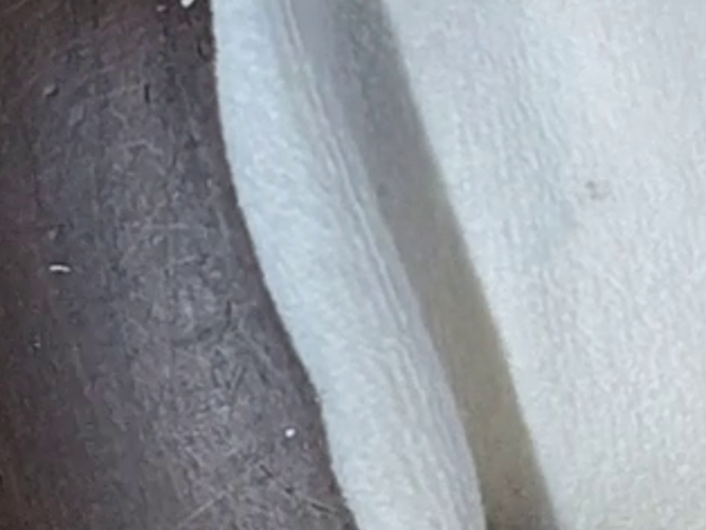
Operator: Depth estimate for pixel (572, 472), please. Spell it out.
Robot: Nine centimetres
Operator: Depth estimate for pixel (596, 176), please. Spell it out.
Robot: Ten centimetres
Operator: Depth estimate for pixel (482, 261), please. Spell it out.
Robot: Ten centimetres
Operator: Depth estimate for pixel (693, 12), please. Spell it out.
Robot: Ten centimetres
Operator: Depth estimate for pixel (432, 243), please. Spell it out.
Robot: Ten centimetres
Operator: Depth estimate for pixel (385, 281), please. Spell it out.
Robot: Nine centimetres
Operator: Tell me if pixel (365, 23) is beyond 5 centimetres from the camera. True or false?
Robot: True
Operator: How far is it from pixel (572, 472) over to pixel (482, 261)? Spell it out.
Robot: Three centimetres
